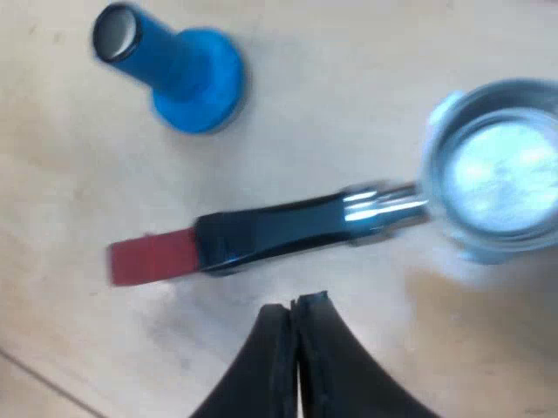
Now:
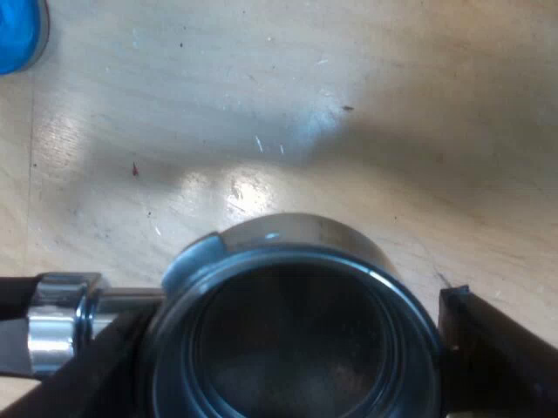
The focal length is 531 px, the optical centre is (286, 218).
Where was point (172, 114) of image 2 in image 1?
[341, 181]
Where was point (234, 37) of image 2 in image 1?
[417, 112]
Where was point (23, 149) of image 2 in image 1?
[191, 204]
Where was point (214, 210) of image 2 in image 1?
[368, 281]
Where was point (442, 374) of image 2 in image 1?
out of view
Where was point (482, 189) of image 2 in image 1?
out of view
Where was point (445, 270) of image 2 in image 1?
out of view
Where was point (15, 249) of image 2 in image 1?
[157, 302]
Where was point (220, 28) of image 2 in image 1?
[403, 104]
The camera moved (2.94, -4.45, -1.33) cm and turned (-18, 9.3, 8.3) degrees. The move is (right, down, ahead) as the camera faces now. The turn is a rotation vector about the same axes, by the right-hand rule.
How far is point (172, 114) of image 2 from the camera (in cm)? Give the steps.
Match in image 1: (341, 181)
Lens distortion: small
With the camera's turn undone = (341, 181) rotated by (18, -9.3, -8.3) degrees = (236, 2)
Parallax in y = 2 - 114 = -112 px
Pixels from centre = 2 - 218 = -216 px
Depth = (focal length × move down - pixels from centre × move ahead) / parallax = (531 × (-4.45) - (-216) × (-1.33)) / (-112) = (-2362.95 - 287.28) / (-112) = -2650.23 / (-112) = 23.7 cm
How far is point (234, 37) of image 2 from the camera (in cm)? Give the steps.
Match in image 1: (417, 112)
Lens distortion: small
With the camera's turn undone = (417, 112) rotated by (18, -9.3, -8.3) degrees = (308, -88)
Parallax in y = -88 - 37 = -125 px
Pixels from centre = -88 - 218 = -306 px
Depth = (focal length × move down - pixels from centre × move ahead) / parallax = (531 × (-4.45) - (-306) × (-1.33)) / (-125) = (-2362.95 - 406.98) / (-125) = -2769.93 / (-125) = 22.2 cm
